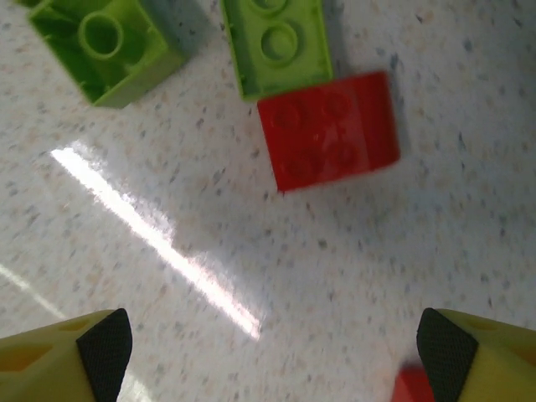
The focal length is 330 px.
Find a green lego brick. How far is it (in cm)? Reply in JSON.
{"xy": [278, 41], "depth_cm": 10.9}
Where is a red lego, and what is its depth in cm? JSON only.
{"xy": [330, 131], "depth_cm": 10.8}
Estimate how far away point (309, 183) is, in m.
0.11
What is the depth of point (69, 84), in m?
0.12
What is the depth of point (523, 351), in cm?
6.8
